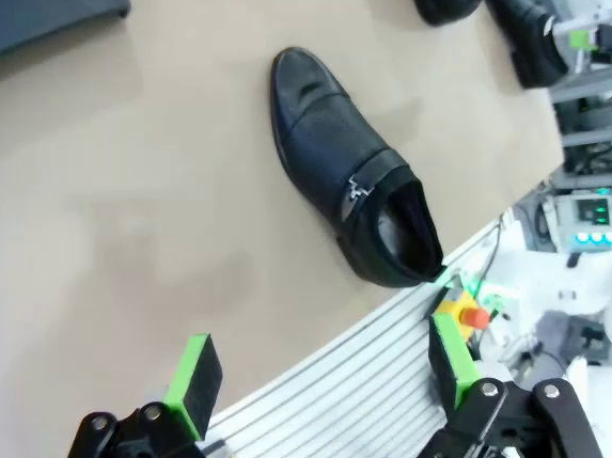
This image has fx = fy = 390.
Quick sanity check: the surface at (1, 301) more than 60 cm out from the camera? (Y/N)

N.

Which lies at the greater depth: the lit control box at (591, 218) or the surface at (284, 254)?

lit control box at (591, 218)

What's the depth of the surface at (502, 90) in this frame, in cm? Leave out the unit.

58.0

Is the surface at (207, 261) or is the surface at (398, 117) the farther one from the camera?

surface at (398, 117)

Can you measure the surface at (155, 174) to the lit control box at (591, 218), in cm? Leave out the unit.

277.0

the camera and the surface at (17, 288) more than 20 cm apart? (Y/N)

Y.

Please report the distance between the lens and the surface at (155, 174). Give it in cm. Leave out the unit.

33.4

